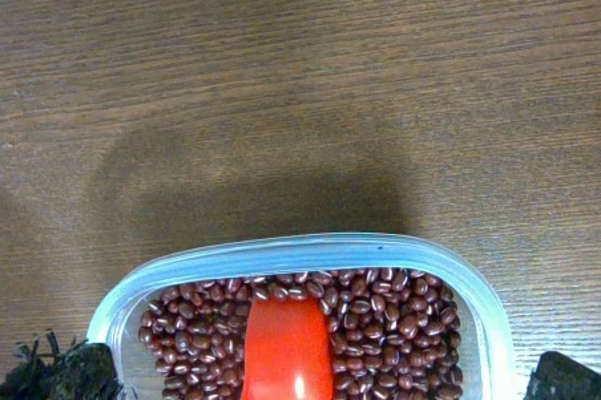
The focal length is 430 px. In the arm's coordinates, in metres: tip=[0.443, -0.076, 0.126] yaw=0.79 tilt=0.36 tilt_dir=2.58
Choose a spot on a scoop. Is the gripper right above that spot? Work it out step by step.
Scoop: pixel (286, 394)
Spot straight below the gripper: (346, 284)
Gap right in the picture: about -0.022 m
Gap up in the picture: about -0.042 m
Picture right, in the arm's axes = (cos(yaw), sin(yaw)) = (cos(0.79), sin(0.79)) = (0.704, 0.710)
Picture up, in the arm's axes = (-sin(yaw), cos(yaw)) = (-0.710, 0.704)
Move = gap right * picture right + gap up * picture up = -0.022 * (0.704, 0.710) + (-0.042) * (-0.710, 0.704) = (0.014, -0.045) m
Target = tip + move = (0.443, -0.076) + (0.014, -0.045) = (0.457, -0.121) m
Length of the move = sqrt(0.014^2 + (-0.045)^2) = 0.047 m
Lined up (within 0.02 m)? 0.047 >= 0.02, so no
